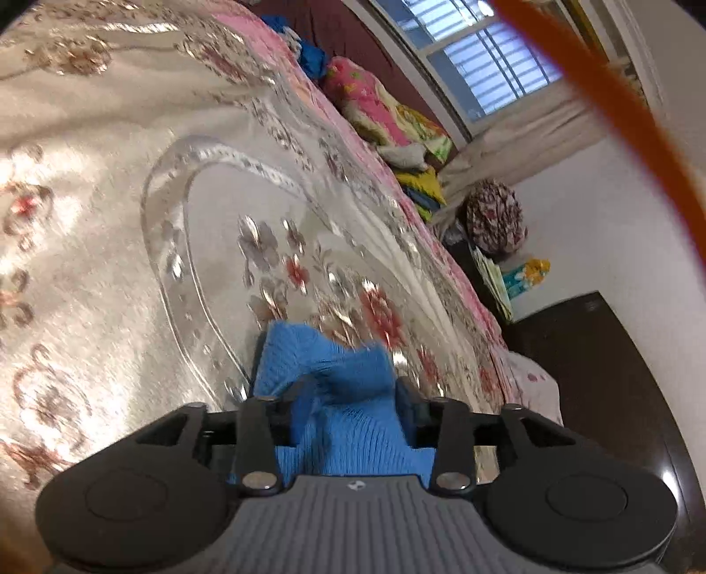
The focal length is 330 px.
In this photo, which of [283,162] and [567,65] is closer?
[283,162]

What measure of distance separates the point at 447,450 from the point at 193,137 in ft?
0.97

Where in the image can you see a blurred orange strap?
[618,111]

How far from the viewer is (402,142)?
146.6 centimetres

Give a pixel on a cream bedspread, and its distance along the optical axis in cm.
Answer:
(110, 265), 13.6 cm

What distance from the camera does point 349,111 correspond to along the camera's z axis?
1345 millimetres

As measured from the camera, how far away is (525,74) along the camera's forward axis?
5.814 ft

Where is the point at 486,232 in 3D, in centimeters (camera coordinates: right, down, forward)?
(80.0, -47.0, 188.6)

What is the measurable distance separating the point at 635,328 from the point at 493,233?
102.6 cm

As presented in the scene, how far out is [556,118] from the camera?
162.4cm

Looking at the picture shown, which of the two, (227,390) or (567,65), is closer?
(227,390)

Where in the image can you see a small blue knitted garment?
[336,358]

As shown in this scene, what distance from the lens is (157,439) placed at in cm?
7.4

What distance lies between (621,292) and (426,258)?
4.435 ft

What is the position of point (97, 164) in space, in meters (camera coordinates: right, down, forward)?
(-0.160, -0.090, 0.143)

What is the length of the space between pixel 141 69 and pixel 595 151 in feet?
8.84

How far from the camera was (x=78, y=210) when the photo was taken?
0.13 m

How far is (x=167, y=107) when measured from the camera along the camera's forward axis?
0.22m

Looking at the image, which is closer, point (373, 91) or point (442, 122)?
point (373, 91)

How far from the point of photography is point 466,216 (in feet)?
6.50
